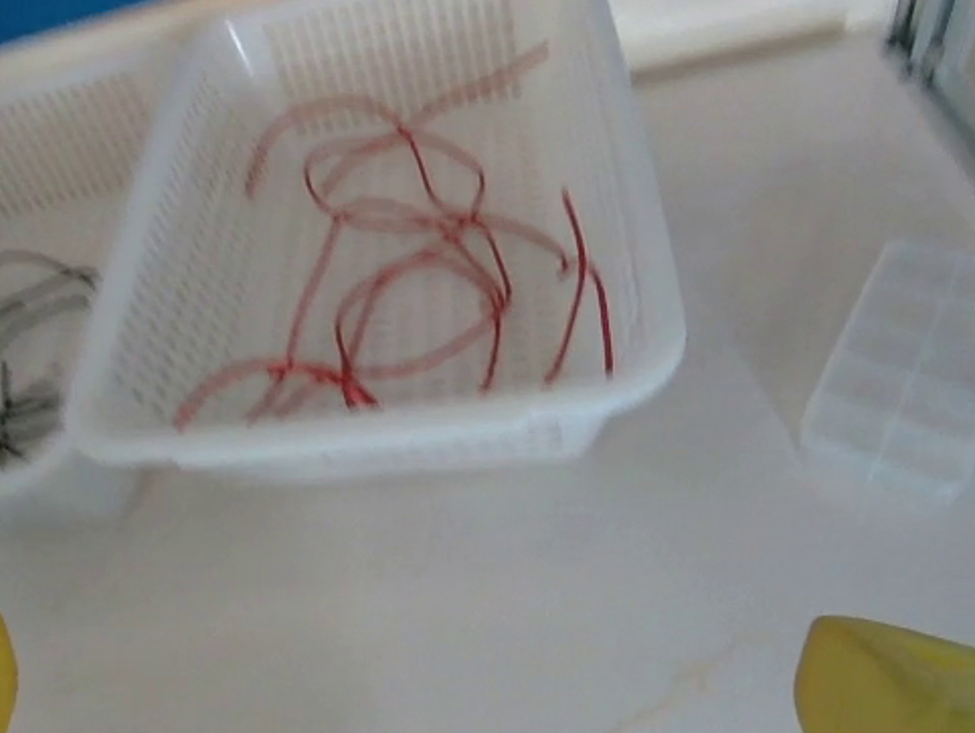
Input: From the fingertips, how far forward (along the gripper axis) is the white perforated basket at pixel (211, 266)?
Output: 0.362 metres.
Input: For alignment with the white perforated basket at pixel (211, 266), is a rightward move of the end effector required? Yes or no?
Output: No.
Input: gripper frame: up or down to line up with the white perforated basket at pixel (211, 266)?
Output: Down.
